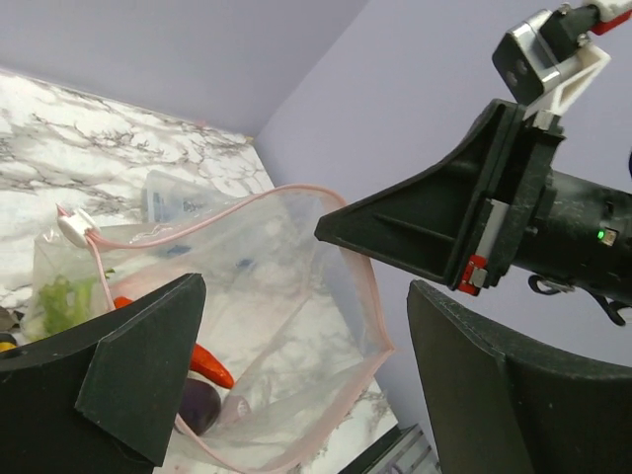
1. Which of the spot at pixel (461, 379) and the spot at pixel (395, 200) is the camera farther from?
A) the spot at pixel (395, 200)
B) the spot at pixel (461, 379)
A
2. What distance separates the spot at pixel (593, 214) from the camera?
A) 18.9 cm
B) 9.3 cm
A
3. Work out how far the spot at pixel (32, 33) is from the camera's viewpoint.
A) 55.1 cm
B) 31.4 cm
C) 18.0 cm
A
4. So how far is the spot at pixel (32, 33) from the spot at pixel (461, 379)?
A) 50.7 cm
B) 72.1 cm
B
5. Roughly how much farther back than the spot at pixel (478, 453) is the spot at pixel (172, 62)?
A) 19.8 cm
B) 60.8 cm
C) 34.7 cm
D) 11.3 cm
B
